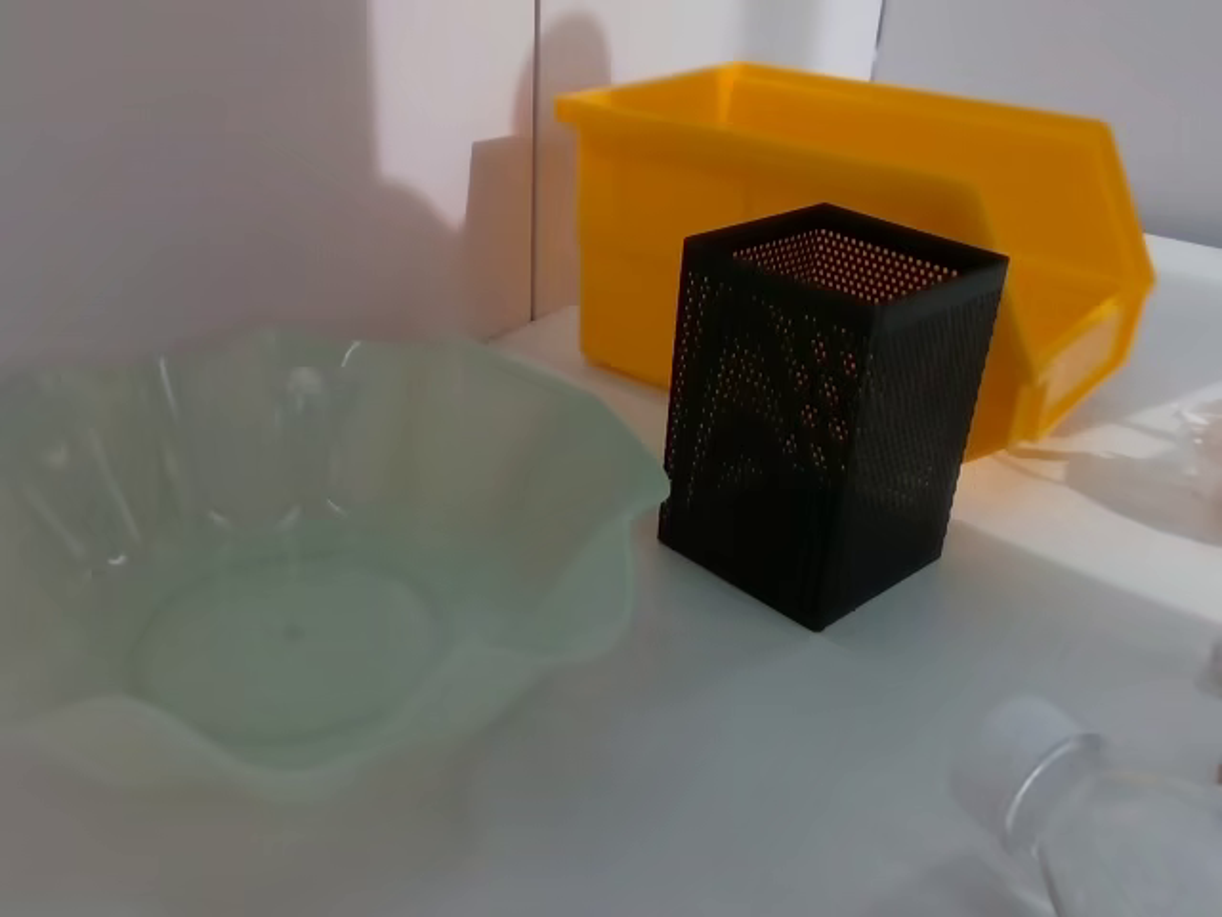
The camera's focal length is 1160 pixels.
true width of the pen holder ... 98 mm
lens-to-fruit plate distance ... 381 mm
